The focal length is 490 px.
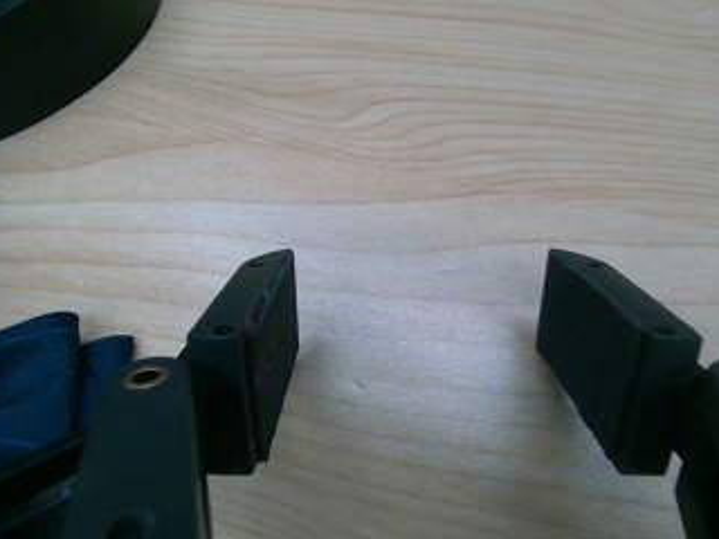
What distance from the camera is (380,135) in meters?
0.143

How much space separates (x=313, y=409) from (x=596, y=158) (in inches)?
4.01

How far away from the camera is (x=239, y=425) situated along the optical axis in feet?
0.231

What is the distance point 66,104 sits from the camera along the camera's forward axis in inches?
6.25

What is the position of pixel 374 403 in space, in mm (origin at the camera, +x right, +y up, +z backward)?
(3, -29, -106)

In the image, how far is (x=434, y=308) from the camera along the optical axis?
0.115 m

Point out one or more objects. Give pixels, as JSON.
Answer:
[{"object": "blue bow tie", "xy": [5, 376]}]

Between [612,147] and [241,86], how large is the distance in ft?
0.376

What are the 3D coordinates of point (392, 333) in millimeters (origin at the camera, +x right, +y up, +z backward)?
(8, -15, -113)

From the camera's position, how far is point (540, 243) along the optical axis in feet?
0.399

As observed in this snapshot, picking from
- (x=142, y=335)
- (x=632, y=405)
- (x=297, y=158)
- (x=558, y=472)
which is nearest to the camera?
(x=632, y=405)

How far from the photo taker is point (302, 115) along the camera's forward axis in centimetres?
14.9

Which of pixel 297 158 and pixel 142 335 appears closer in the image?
pixel 142 335

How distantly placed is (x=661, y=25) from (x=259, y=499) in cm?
18.7

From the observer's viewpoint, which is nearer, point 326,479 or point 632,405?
point 632,405

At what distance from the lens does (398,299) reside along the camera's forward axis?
0.384 ft

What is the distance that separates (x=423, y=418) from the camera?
10.4 centimetres

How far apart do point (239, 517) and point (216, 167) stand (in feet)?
0.301
